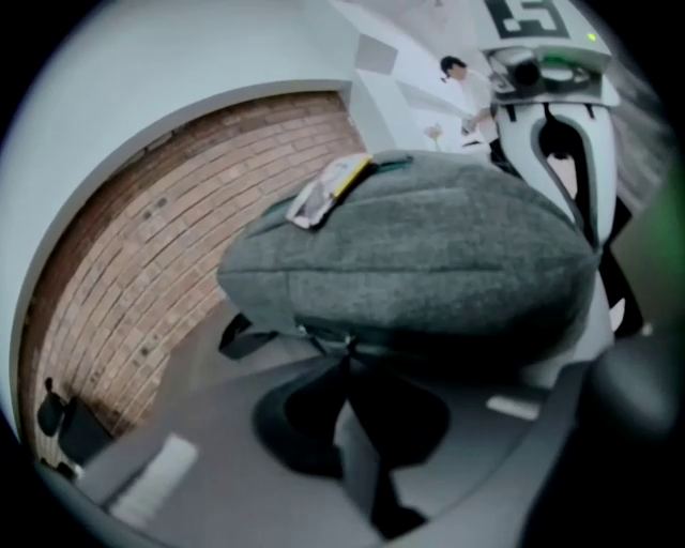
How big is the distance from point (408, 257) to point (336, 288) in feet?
0.138

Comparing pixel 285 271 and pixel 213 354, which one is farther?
pixel 213 354

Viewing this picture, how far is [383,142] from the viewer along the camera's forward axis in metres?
0.757

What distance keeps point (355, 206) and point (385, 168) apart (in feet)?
0.129

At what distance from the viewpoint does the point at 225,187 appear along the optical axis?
0.481 m

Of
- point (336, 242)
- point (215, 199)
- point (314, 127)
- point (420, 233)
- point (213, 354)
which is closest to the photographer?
point (420, 233)

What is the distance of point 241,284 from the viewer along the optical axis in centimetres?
15.1

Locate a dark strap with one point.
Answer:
(243, 334)

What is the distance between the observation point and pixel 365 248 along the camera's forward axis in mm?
81

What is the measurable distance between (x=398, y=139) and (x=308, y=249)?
1.043 m

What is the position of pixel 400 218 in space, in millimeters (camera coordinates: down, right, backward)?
(-27, 28, -73)

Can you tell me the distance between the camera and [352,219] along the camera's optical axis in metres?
0.086

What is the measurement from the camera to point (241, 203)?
0.528 meters

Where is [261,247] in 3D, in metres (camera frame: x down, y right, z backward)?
(-0.023, -0.071, -0.131)

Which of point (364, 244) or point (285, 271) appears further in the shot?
point (285, 271)

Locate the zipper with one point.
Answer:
(317,330)

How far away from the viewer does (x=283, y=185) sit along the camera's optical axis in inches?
24.06

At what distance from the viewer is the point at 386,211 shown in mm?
77

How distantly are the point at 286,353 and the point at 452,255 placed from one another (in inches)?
7.98
